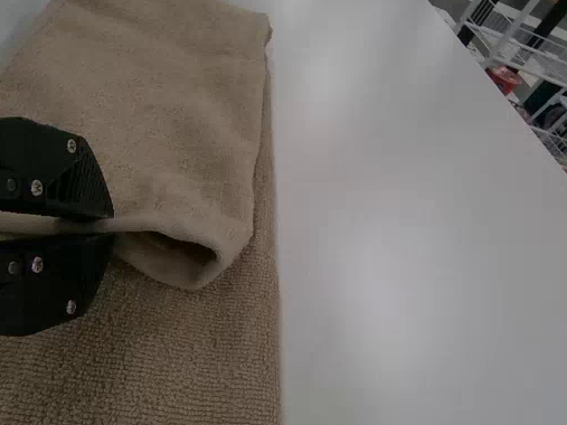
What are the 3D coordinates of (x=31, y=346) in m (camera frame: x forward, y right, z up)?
(0.173, -0.103, -0.055)

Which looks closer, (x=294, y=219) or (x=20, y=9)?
(x=294, y=219)

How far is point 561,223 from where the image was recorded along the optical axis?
419 millimetres

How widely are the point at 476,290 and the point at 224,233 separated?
0.188m

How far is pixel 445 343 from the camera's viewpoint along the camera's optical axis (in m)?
0.261

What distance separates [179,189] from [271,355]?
102 mm

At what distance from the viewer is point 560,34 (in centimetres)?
519.6

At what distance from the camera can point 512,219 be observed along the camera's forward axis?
0.391 meters

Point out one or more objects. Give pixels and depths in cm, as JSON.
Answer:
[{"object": "small curl", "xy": [230, 238], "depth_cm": 22.6}]

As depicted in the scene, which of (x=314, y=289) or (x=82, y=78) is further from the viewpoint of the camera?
(x=82, y=78)

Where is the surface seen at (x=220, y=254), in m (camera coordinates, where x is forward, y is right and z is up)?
(0.212, -0.030, -0.020)

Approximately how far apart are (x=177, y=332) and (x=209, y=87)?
0.672 feet

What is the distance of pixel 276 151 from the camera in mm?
332

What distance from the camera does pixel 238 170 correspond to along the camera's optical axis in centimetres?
27.4

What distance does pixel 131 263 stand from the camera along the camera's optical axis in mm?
212

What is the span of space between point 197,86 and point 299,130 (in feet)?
0.291

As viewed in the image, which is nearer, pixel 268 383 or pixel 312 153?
pixel 268 383

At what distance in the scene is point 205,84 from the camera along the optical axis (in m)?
0.339
